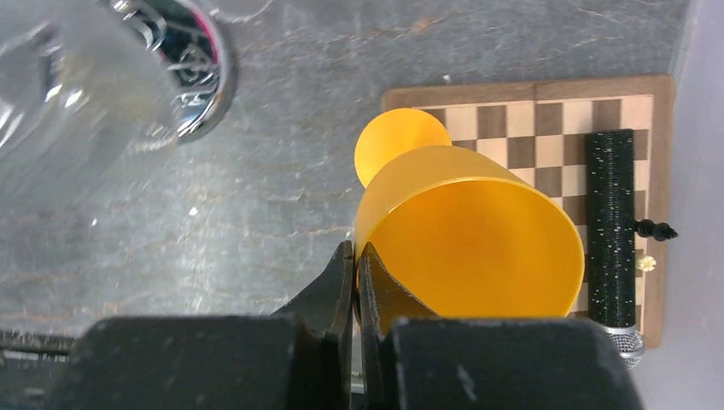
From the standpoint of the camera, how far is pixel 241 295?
1.260 ft

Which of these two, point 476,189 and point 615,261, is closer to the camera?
point 476,189

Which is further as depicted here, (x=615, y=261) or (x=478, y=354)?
(x=615, y=261)

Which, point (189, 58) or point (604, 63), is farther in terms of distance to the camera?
point (604, 63)

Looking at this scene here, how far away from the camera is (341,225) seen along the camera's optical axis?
38.2 cm

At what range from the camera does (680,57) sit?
1.251ft

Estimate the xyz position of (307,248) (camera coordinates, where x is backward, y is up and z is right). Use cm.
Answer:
(-38.2, -4.4, -5.4)

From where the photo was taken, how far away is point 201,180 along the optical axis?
0.37 m

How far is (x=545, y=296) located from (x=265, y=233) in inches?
11.31

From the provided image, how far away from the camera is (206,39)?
0.34 m

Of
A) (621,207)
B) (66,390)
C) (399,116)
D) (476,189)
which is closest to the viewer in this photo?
(66,390)

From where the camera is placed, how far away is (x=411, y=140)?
0.874 ft

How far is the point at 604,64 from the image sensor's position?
1.237 ft

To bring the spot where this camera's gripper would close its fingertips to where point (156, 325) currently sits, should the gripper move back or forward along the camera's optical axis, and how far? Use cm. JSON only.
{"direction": "back", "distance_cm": 11.6}

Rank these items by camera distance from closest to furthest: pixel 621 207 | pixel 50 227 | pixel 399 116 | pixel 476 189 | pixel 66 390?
pixel 66 390, pixel 476 189, pixel 399 116, pixel 621 207, pixel 50 227

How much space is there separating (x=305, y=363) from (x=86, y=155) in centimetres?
41.3

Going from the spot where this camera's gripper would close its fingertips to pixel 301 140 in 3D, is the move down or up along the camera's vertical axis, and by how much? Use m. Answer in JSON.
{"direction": "up", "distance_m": 0.083}

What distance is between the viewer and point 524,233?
159mm

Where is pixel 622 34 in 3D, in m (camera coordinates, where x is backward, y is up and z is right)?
(-0.374, 0.176, 0.269)

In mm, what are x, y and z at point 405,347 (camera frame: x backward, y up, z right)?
(-33, -13, 4)

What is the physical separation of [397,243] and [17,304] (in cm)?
41.9

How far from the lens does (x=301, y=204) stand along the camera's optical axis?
0.38 m

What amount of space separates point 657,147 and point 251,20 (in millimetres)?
420

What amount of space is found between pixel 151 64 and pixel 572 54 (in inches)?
16.41

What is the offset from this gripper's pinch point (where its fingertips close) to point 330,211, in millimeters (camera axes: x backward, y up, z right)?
(-229, 12, -29)

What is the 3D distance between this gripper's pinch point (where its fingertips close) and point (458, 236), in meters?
0.06

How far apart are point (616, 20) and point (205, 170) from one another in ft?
1.45
